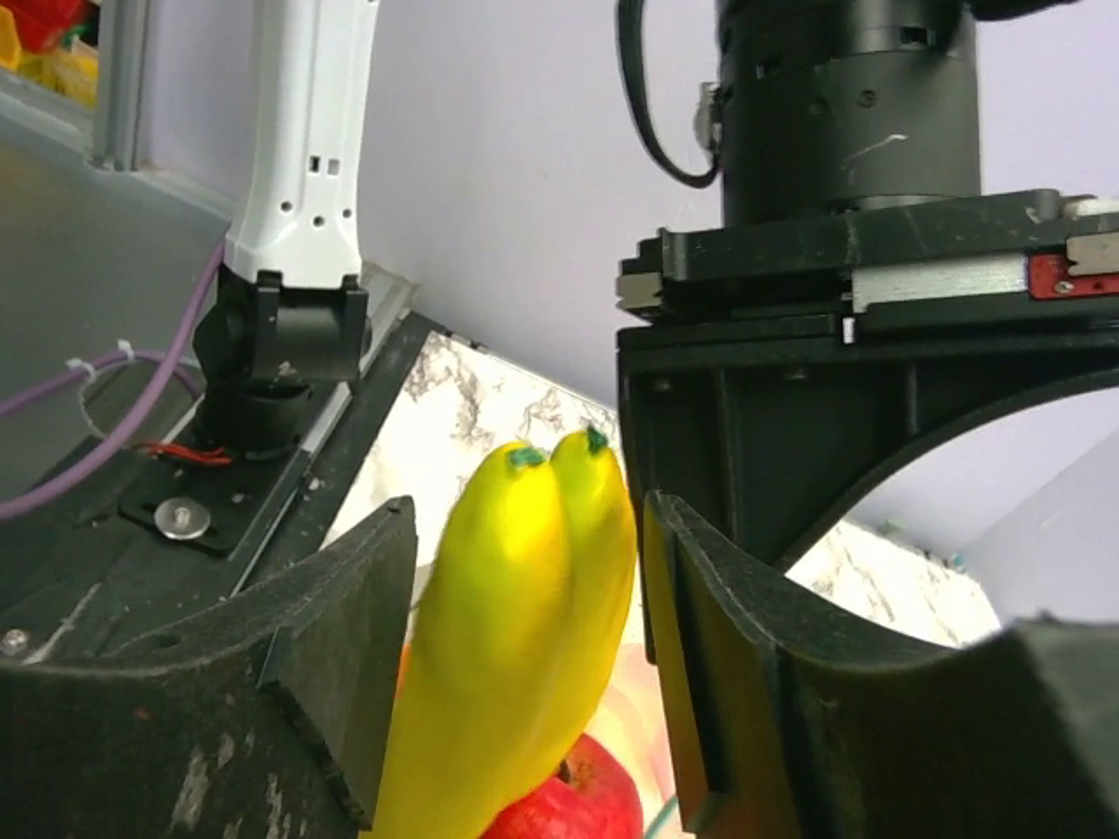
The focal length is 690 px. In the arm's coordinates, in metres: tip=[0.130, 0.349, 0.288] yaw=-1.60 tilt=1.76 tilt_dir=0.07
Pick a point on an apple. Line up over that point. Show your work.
Apple: at (569, 796)
Where the gripper would land: (537, 514)
Error right in the picture ≈ 0.072 m
Error up in the picture ≈ 0.003 m
Picture right, in the arm's axes = (cos(yaw), sin(yaw)) = (cos(-1.60), sin(-1.60)) = (-0.029, -1.000)
Picture up, in the arm's axes = (-sin(yaw), cos(yaw)) = (1.000, -0.029)
Move = error right * picture right + error up * picture up = 0.072 * (-0.029, -1.000) + 0.003 * (1.000, -0.029) = (0.001, -0.072) m
Goal = tip + move = (0.130, 0.349) + (0.001, -0.072) = (0.131, 0.277) m
Distance to move = sqrt(0.001^2 + (-0.072)^2) = 0.072 m
Lined up before the move (within 0.02 m)? 0.072 >= 0.02, so no
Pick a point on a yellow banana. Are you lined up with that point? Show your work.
Yellow banana: at (527, 612)
Where the gripper would land: (537, 514)
Error right in the picture ≈ 0.000 m
Error up in the picture ≈ -0.025 m
Picture right, in the arm's axes = (cos(yaw), sin(yaw)) = (cos(-1.60), sin(-1.60)) = (-0.029, -1.000)
Picture up, in the arm's axes = (-sin(yaw), cos(yaw)) = (1.000, -0.029)
Move = error right * picture right + error up * picture up = 0.000 * (-0.029, -1.000) + (-0.025) * (1.000, -0.029) = (-0.025, 0.001) m
Goal = tip + move = (0.130, 0.349) + (-0.025, 0.001) = (0.105, 0.350) m
Distance to move = sqrt((-0.025)^2 + 0.001^2) = 0.025 m
Lined up (within 0.02 m)? 0.025 >= 0.02, so no
